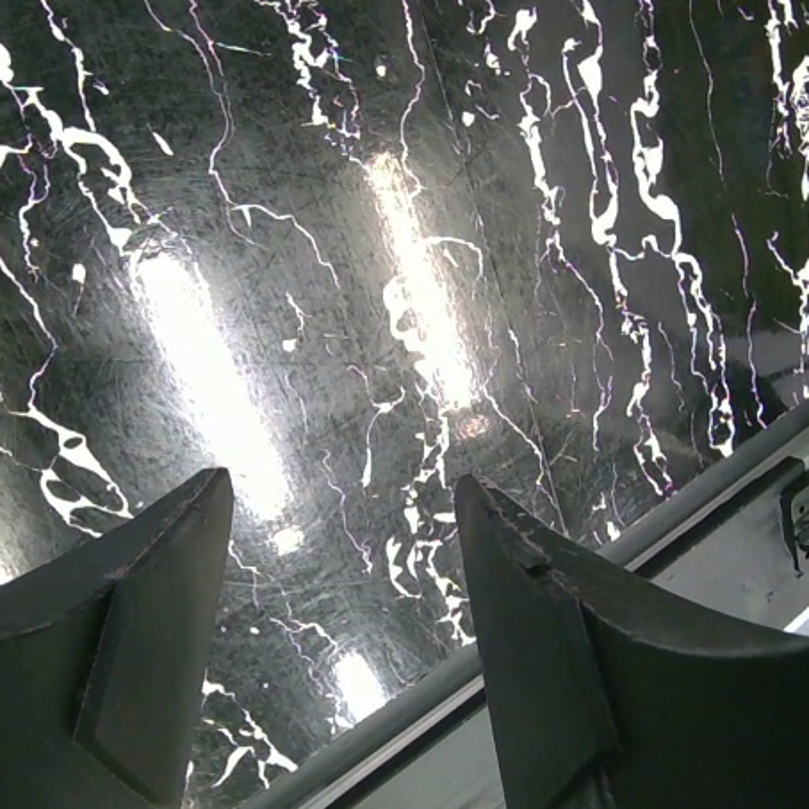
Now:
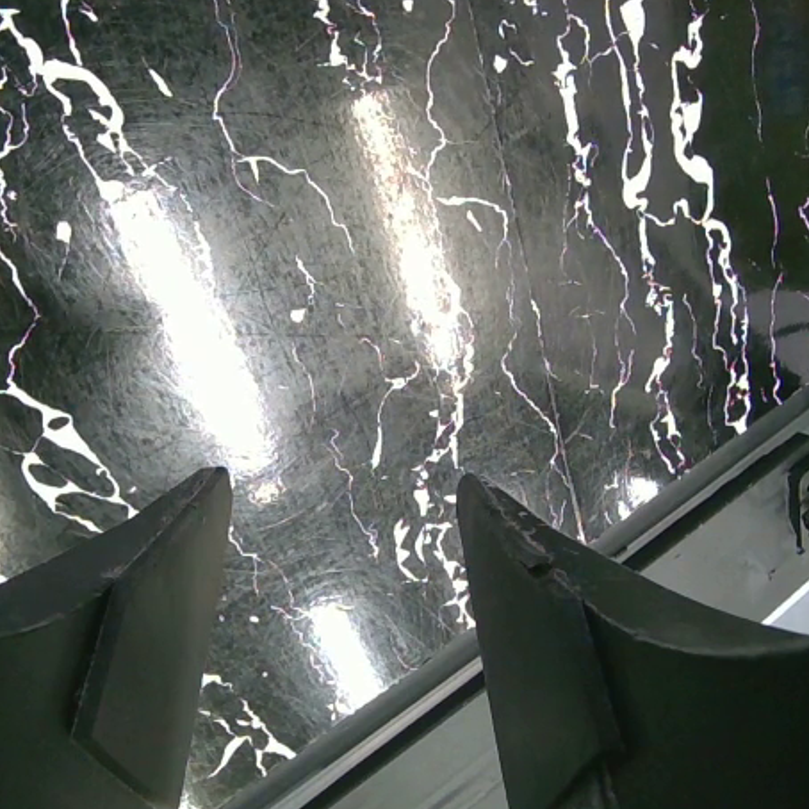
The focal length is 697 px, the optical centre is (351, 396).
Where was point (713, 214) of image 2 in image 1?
[682, 248]
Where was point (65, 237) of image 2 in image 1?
[79, 278]
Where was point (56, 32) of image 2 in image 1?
[73, 105]
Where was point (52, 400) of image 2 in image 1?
[68, 422]
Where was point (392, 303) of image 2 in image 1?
[377, 334]
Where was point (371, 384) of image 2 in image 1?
[359, 408]
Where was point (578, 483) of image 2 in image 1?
[565, 504]
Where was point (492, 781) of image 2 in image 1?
[495, 801]
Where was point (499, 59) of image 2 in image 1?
[467, 114]
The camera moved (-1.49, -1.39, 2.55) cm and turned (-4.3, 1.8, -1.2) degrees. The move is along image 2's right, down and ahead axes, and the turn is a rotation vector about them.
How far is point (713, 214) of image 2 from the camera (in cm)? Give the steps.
In image 1: (682, 248)
Lens distortion: small
Corrected for the turn = (682, 248) rotated by (4.3, -1.8, 1.2) degrees = (665, 202)
Disparity in x = 665 - 713 = -48 px
Pixels from centre = 665 - 351 = 314 px
Depth = (focal length * move right - pixels from centre * move ahead) / disparity = (697 * (-1.49) - 314 * 2.55) / (-48) = (-1038.53 - 800.7) / (-48) = -1839.23 / (-48) = 38.3 cm
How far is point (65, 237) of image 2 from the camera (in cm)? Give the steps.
In image 1: (79, 278)
Lens distortion: small
Corrected for the turn = (79, 278) rotated by (4.3, -1.8, 1.2) degrees = (52, 215)
Disparity in y = 215 - 237 = -22 px
Pixels from centre = 215 - 396 = -181 px
Depth = (focal length * move down - pixels from centre * move ahead) / disparity = (697 * (-1.39) - (-181) * 2.55) / (-22) = (-968.83 - (-461.55)) / (-22) = -507.28 / (-22) = 23.1 cm
